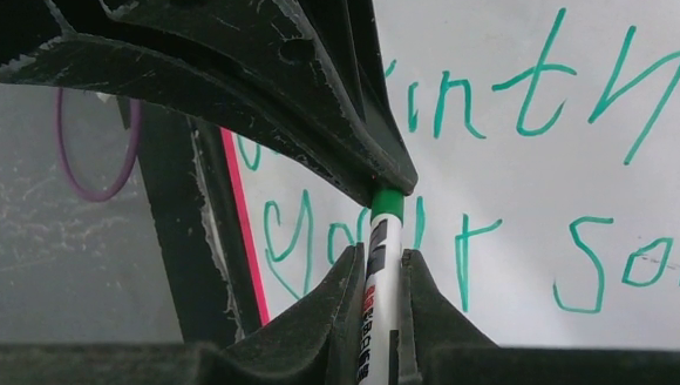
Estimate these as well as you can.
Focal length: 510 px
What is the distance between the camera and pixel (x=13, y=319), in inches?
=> 20.2
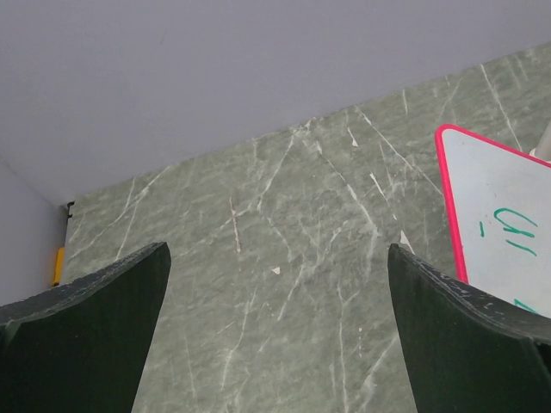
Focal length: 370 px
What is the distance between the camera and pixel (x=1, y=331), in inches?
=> 2.6
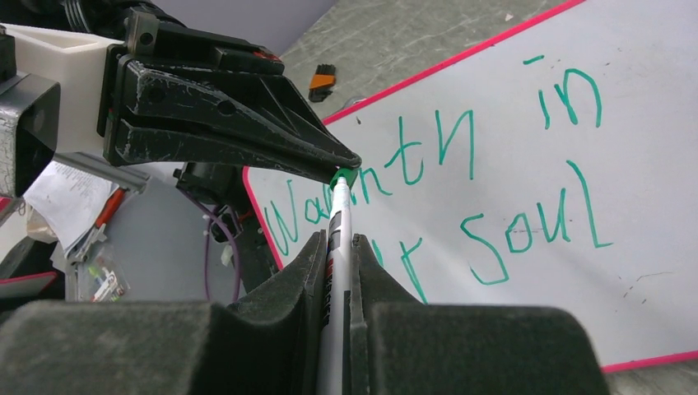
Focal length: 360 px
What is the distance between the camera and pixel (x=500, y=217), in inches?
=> 12.2
